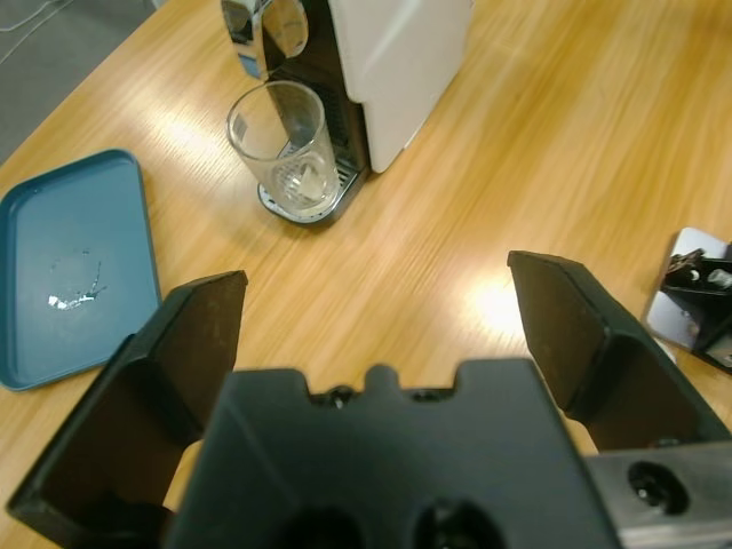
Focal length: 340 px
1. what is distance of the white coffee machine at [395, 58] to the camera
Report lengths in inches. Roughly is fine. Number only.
10
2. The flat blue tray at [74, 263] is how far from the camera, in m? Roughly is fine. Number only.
0.35
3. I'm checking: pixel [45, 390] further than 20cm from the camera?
yes
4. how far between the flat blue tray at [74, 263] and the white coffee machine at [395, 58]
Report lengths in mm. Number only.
368
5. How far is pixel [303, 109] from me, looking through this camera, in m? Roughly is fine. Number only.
0.27
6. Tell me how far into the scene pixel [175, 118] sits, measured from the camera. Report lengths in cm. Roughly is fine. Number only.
40
